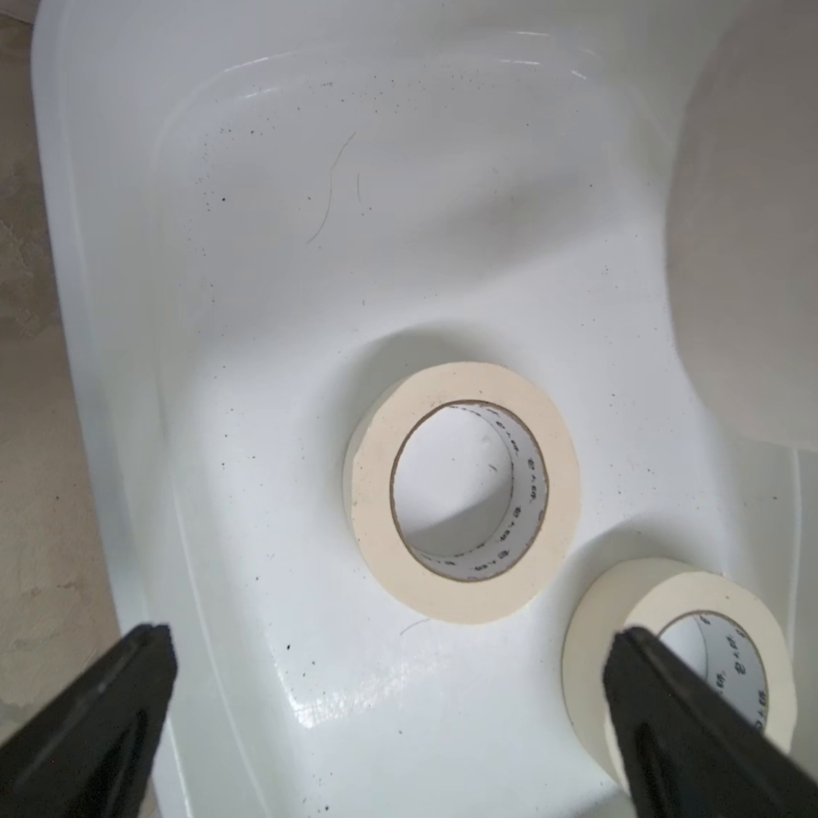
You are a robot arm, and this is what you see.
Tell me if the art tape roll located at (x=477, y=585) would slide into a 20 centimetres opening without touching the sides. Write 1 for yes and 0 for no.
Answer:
1
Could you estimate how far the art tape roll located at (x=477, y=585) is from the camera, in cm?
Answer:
22.2
